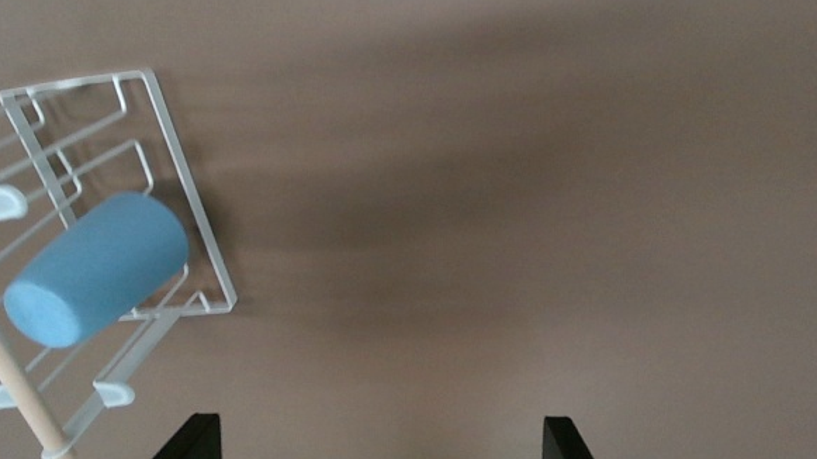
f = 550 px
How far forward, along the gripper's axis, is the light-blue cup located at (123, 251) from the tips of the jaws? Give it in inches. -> around 8.7 in
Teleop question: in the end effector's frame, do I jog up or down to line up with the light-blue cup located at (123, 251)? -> up
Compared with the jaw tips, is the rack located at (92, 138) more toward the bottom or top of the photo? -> top
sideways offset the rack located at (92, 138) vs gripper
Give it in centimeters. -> left by 26.7 cm
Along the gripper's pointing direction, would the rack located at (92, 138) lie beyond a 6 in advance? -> yes
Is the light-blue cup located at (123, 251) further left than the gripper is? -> yes
